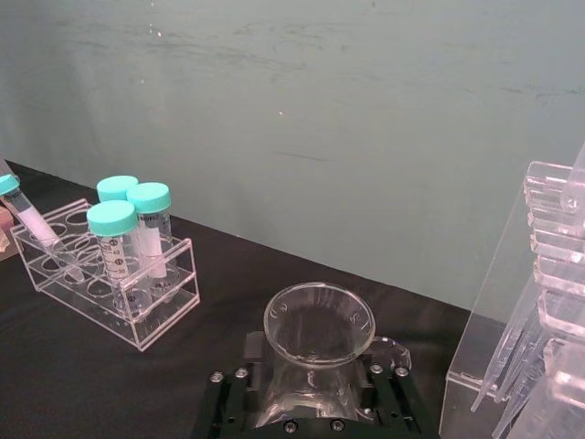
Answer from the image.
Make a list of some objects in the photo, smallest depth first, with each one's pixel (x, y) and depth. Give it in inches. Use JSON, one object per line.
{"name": "clear acrylic pipette stand", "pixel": [546, 219], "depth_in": 6.3}
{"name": "clear test tube rack", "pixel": [91, 297], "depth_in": 12.3}

